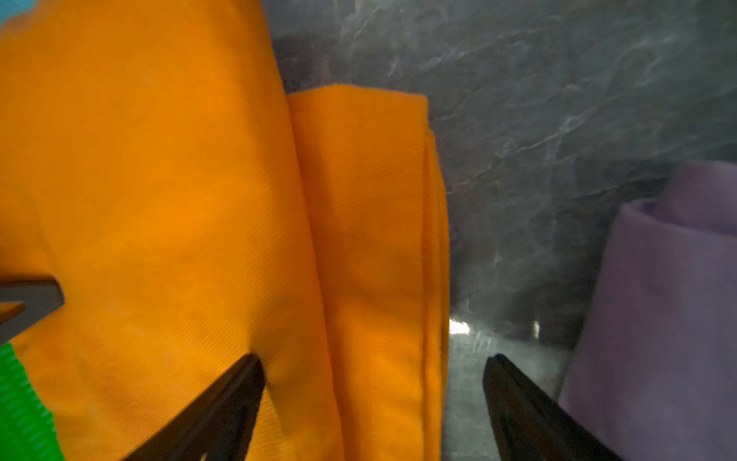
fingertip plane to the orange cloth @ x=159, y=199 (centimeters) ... 2.6
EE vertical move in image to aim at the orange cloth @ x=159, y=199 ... up
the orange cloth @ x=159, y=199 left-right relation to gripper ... left
